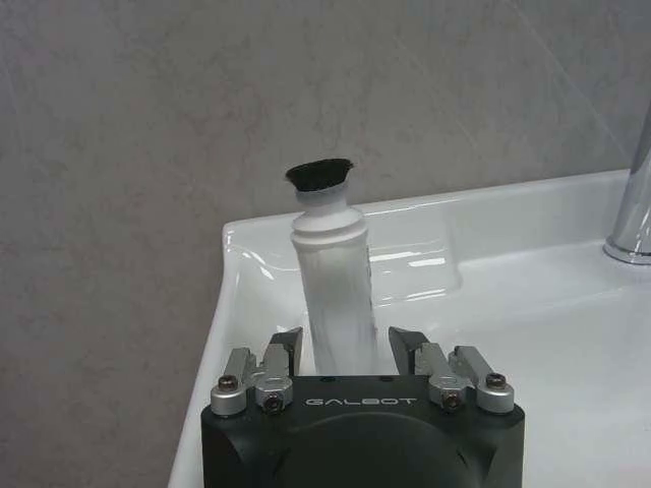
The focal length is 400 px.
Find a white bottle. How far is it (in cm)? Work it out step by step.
Pixel: (334, 295)
Opposite edges: (301, 270), (369, 264)
Apparent size = sqrt((369 - 301)^2 + (270 - 264)^2) = 68 px
Real size ≈ 3.5 cm
Distance from the camera = focal length * real size / apparent size = 400 * 3.5 / 68 = 20.6 cm
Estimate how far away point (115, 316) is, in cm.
41.6
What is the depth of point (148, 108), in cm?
34.8
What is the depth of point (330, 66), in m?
0.35
